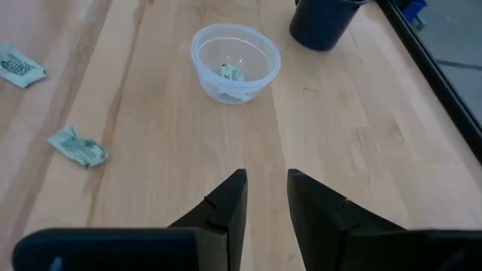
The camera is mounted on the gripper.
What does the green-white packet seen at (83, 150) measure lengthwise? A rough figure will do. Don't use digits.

Fifty-four millimetres.

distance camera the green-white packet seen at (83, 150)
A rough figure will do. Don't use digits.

Two hundred thirty millimetres.

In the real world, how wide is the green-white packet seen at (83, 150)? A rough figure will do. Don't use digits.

Twenty-one millimetres.

